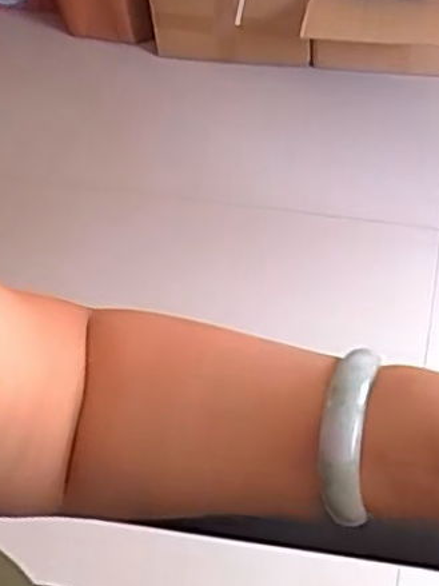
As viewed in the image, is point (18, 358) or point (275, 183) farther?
point (275, 183)

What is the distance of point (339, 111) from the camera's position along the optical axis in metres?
1.655

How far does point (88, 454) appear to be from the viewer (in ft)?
1.125

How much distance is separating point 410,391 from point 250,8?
1.398m

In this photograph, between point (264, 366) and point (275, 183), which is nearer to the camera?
point (264, 366)

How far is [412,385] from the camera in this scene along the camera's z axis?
0.316 meters

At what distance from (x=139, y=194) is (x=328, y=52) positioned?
49.1cm

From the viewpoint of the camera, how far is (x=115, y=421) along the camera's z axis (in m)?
0.345

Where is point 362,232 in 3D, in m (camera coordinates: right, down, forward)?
(0.251, -0.106, 1.348)

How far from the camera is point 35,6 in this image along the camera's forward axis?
1866 mm

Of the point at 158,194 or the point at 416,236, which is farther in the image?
the point at 158,194

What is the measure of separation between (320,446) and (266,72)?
4.840 feet

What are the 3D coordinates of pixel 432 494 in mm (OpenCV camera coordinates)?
(83, 77, 308)

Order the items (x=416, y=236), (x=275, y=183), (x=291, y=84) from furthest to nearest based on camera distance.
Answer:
(x=291, y=84), (x=275, y=183), (x=416, y=236)

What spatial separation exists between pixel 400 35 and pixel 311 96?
32.5 cm

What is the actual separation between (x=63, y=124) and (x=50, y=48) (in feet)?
0.785

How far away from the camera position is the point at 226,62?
1705mm

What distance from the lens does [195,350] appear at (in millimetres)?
358

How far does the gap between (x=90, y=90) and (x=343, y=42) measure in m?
0.651

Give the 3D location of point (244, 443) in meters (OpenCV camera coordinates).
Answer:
(0.011, 0.062, 0.335)

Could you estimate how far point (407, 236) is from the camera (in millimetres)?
1319

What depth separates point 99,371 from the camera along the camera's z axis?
354 millimetres

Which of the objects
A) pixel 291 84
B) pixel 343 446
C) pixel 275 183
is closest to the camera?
pixel 343 446
